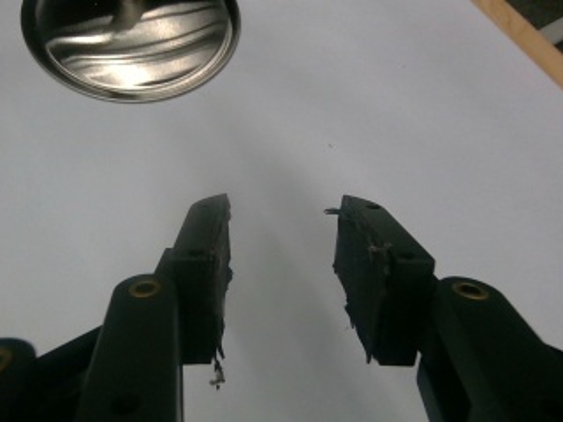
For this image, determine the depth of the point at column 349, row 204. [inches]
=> Approximately 4.1 inches.
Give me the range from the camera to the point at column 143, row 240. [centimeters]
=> Approximately 20.6 centimeters.
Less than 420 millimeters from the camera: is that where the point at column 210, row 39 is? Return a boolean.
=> True
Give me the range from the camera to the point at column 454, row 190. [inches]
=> Approximately 10.3 inches.
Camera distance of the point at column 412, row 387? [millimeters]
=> Approximately 212 millimeters.
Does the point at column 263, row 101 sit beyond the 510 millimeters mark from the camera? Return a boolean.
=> False
